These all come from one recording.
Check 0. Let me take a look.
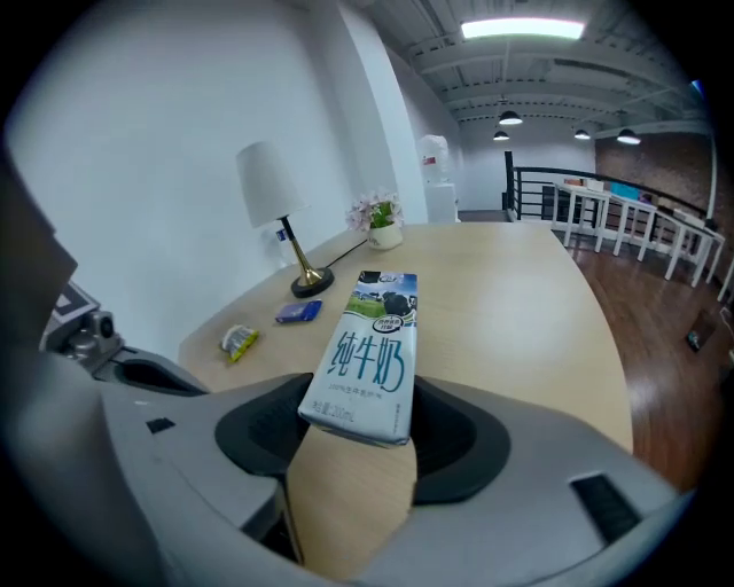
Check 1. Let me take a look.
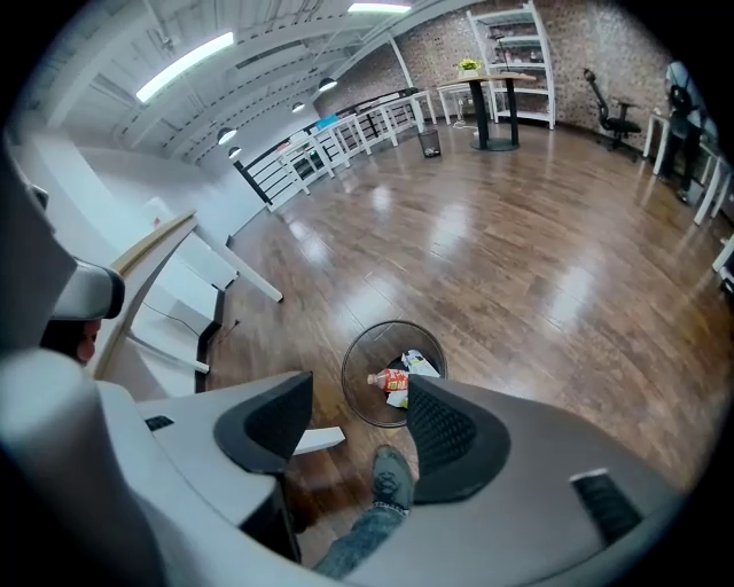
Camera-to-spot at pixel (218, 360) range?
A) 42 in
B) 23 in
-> A) 42 in
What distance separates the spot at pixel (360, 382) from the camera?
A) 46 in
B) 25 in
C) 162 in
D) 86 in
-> B) 25 in
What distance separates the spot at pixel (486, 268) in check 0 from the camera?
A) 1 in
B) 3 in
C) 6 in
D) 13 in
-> D) 13 in
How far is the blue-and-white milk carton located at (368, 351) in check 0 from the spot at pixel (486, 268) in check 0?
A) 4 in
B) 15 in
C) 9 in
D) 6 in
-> B) 15 in
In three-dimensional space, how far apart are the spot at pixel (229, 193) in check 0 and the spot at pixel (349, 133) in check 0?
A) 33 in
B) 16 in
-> A) 33 in
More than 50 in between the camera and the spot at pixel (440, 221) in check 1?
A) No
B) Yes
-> A) No
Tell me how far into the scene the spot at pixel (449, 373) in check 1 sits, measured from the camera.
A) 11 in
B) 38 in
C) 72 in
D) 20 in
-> D) 20 in
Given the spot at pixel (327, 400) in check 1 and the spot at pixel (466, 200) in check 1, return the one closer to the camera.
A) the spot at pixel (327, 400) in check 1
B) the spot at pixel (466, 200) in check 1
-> A) the spot at pixel (327, 400) in check 1
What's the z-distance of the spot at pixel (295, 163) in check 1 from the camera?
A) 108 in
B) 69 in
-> A) 108 in
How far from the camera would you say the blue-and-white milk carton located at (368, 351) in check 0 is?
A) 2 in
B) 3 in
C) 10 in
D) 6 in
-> B) 3 in
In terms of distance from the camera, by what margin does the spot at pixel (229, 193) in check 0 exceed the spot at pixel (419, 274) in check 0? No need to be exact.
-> 5 in.
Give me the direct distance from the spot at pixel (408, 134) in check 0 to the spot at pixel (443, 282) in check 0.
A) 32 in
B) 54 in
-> B) 54 in
